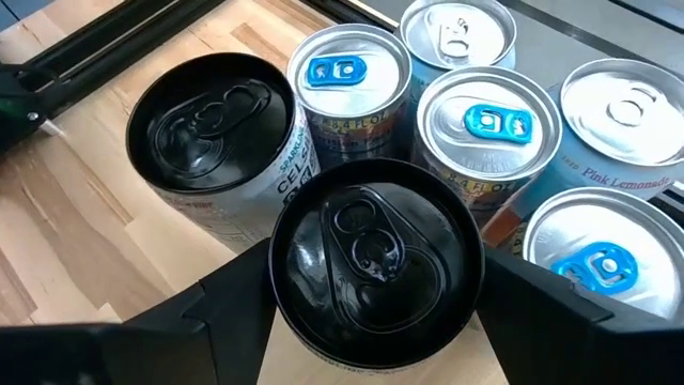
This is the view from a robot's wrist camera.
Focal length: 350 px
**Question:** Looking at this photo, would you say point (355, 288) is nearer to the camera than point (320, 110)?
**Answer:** yes

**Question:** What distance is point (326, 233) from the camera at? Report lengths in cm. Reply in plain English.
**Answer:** It's roughly 9.6 cm from the lens.

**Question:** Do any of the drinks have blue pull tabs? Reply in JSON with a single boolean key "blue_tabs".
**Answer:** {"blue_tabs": true}

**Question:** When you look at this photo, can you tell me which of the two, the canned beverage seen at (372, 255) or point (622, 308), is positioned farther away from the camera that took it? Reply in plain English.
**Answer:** The canned beverage seen at (372, 255) lies farther out.

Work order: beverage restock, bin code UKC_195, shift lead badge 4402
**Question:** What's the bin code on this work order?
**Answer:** UKC_195

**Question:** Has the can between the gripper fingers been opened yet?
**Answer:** No, its top is still sealed with the tab lying flat.

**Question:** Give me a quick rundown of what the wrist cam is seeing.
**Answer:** The camera looks down on a group of drink cans, with a black-topped one between the black gripper fingers. Another black-topped can is to its left, and the silver-topped ones sit behind and to the right, some with blue tabs. There's a wood-grain surface on the left and a grey area at the upper right.

